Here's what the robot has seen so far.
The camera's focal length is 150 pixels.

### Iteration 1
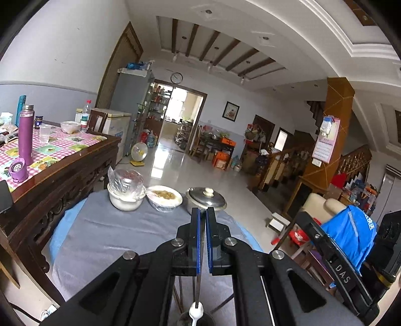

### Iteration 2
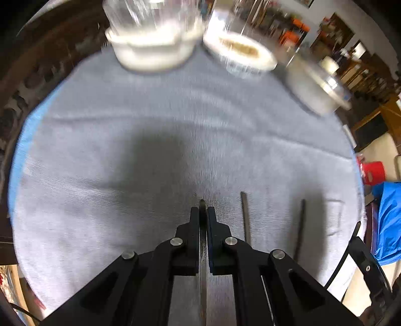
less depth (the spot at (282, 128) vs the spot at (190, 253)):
the spot at (190, 253)
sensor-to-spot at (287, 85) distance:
0.3 m
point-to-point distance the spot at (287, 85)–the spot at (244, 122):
0.2 m
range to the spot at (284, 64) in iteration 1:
2.0 m
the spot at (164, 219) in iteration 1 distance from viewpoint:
0.7 m
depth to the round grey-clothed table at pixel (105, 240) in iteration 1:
0.4 m
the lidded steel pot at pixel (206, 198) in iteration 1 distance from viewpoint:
0.7 m
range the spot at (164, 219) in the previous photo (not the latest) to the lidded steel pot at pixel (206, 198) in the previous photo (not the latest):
0.2 m
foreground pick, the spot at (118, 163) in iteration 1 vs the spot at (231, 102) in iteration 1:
the spot at (118, 163) in iteration 1
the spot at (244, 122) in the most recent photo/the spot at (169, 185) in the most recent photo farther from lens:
the spot at (244, 122) in the most recent photo
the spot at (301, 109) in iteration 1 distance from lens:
4.2 m
